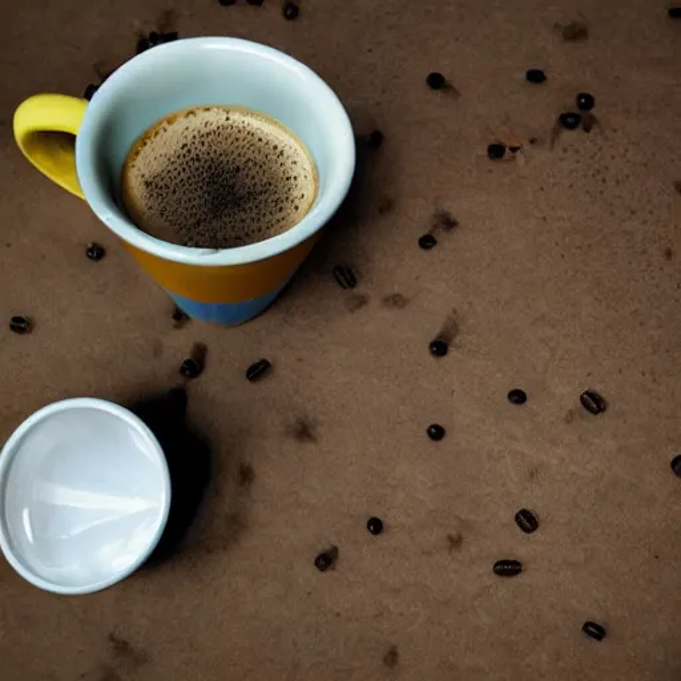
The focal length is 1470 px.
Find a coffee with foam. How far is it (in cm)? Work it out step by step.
Position in the image: (217, 178)
Edges: (121, 181), (315, 176)
Size in pixels = √((315 − 121)² + (181 − 176)²) = 194 px
True size ≈ 6.8 cm
Distance = focal length × true size / size in pixels = 1470 × 6.8 / 194 = 51.5 cm
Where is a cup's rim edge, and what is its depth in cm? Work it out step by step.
Position in the image: (249, 249)
Edges: (87, 201), (353, 153)
Size in pixels = √((353 − 87)² + (201 − 153)²) = 270 px
True size ≈ 8.6 cm
Distance = focal length × true size / size in pixels = 1470 × 8.6 / 270 = 46.8 cm
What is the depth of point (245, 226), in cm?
51.2
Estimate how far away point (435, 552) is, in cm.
54.8
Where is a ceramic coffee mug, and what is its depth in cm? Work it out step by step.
Position in the image: (161, 93)
Edges: (25, 101), (337, 208)
Size in pixels = √((337 − 25)² + (208 − 101)²) = 330 px
True size ≈ 11.0 cm
Distance = focal length × true size / size in pixels = 1470 × 11.0 / 330 = 49.0 cm
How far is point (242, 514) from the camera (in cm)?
55.0
